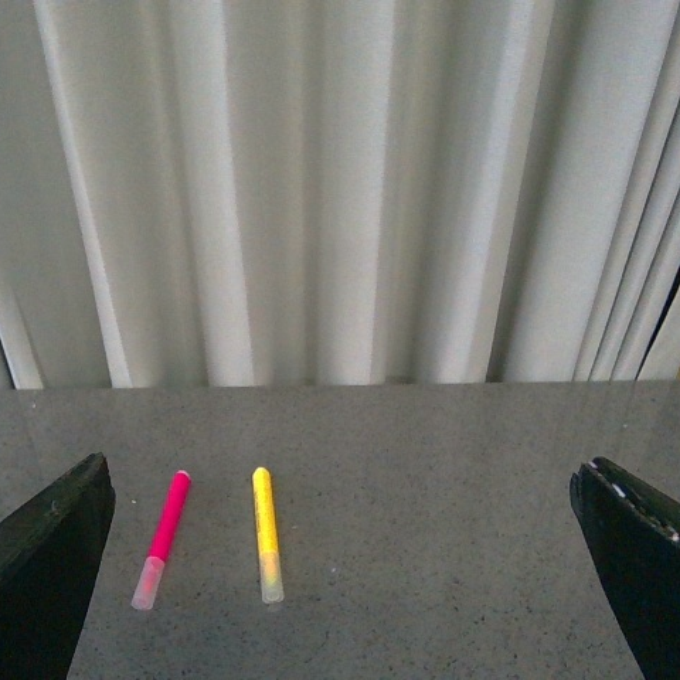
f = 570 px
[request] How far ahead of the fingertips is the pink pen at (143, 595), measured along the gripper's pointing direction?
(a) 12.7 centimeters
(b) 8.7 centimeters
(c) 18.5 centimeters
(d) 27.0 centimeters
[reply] c
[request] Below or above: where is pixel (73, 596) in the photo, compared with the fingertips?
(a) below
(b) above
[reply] a
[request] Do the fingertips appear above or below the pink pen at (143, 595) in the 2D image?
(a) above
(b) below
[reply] a
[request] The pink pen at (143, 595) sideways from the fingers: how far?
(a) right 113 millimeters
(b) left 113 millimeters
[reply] b
